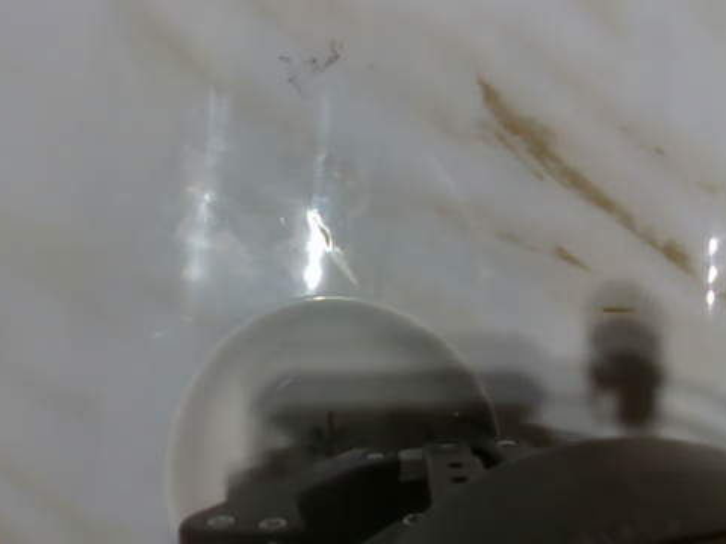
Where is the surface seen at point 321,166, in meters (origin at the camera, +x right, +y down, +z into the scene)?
(-0.014, -0.035, 0.230)

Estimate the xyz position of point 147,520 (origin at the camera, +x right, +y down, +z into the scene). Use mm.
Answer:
(-69, 80, 217)

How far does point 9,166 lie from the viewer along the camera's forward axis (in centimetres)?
22.0

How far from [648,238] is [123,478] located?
0.19m

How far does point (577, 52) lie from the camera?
24.1cm

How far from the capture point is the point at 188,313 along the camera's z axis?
0.730ft

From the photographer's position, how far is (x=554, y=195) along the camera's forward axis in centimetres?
23.7

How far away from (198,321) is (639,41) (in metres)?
0.18

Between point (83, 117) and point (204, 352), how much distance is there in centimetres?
8.8

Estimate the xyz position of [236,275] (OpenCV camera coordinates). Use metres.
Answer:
(-0.042, 0.001, 0.225)

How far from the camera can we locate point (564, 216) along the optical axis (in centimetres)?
23.7

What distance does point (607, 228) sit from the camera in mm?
238

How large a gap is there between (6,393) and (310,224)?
11.2cm

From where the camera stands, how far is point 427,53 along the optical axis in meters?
0.24

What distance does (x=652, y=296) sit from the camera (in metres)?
0.24

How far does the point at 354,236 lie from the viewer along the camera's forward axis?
230 millimetres

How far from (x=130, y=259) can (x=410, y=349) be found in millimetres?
96

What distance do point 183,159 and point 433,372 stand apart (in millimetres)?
108
